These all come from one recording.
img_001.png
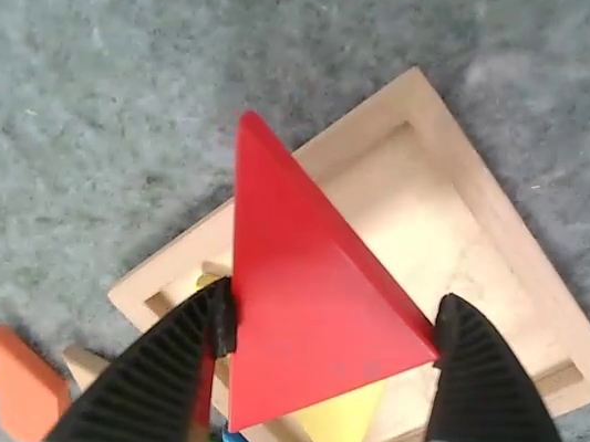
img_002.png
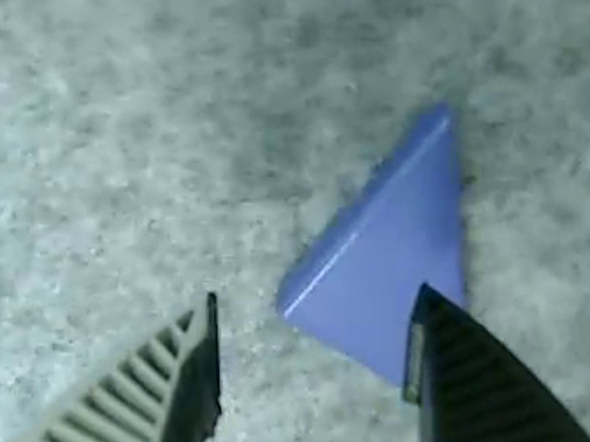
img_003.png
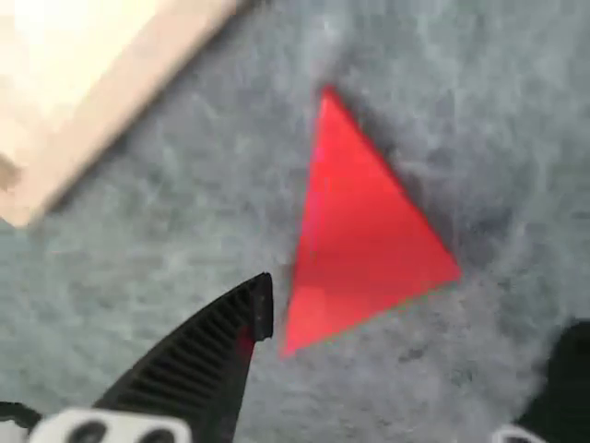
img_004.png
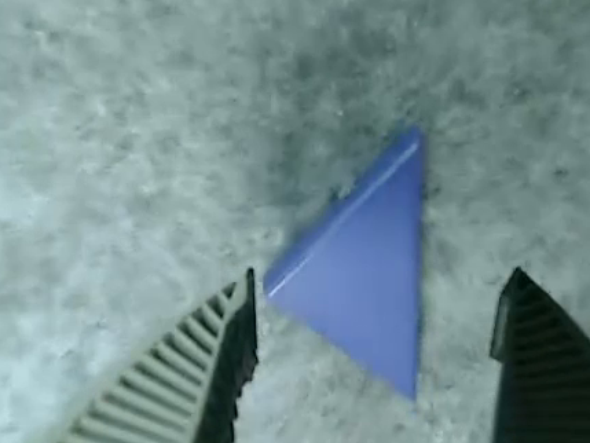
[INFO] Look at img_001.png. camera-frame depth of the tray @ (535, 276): 16.3 centimeters
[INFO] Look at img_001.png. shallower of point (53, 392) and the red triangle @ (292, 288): the red triangle @ (292, 288)
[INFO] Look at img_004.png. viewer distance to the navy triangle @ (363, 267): 13.5 centimeters
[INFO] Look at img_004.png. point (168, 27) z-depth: 11.9 centimeters
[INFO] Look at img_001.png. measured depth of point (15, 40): 17.5 centimeters
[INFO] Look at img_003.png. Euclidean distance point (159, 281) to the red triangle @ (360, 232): 7.6 centimeters
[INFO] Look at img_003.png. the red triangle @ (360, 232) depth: 13.2 centimeters
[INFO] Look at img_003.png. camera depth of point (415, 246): 13.3 centimeters
